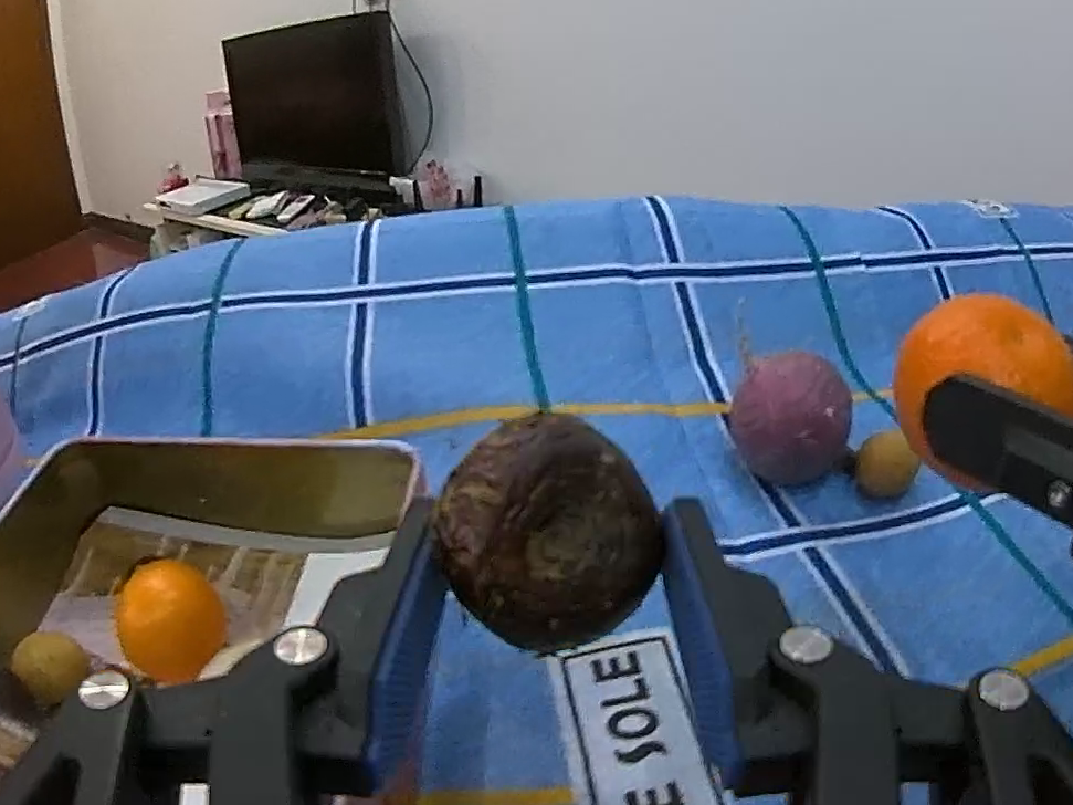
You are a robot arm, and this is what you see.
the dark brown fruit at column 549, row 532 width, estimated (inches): 1.5
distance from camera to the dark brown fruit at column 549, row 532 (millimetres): 102
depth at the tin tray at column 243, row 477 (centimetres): 21.3
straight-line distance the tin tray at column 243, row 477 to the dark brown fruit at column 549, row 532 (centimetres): 15.5
